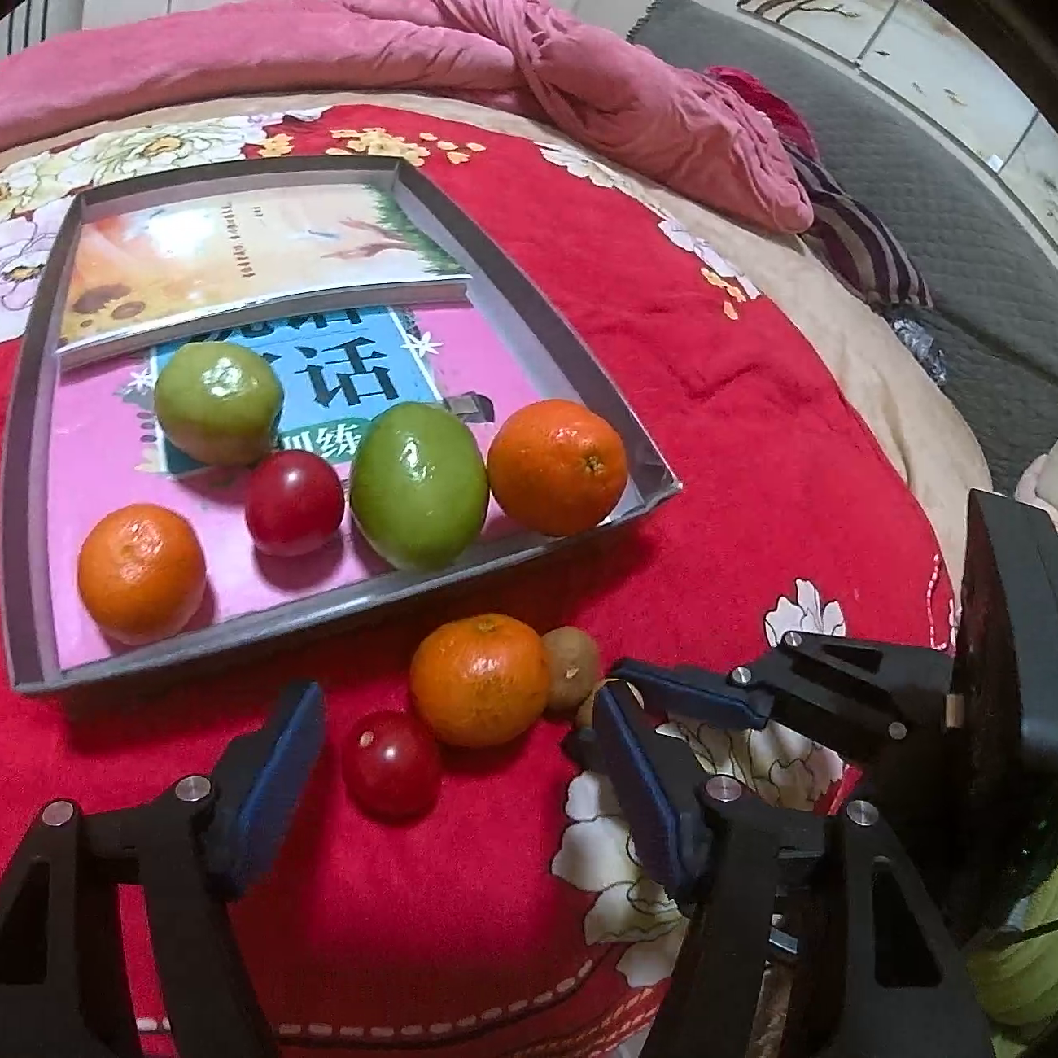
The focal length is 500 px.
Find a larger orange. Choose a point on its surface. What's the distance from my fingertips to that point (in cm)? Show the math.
Where the fingertips would meet: pixel (463, 687), depth ~ 13.1 cm
Larger orange: pixel (557, 465), depth ~ 13.0 cm
Ahead = object depth - fingertip depth = 13.0 - 13.1 = -0.1 cm
Right of the fingertips ~ 2.5 cm
Down from the fingertips ~ -5.9 cm
Straight-line distance = sqrt(ahead**2 + right**2 + down**2) = sqrt((-0.1)**2 + 2.5**2 + (-5.9)**2) = 6.4 cm
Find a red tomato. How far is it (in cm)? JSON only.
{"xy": [391, 763], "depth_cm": 12.3}
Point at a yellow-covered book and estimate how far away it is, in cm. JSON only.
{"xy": [247, 243], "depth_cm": 20.9}
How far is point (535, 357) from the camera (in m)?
0.227
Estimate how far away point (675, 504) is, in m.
0.214
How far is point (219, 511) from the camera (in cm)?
15.3
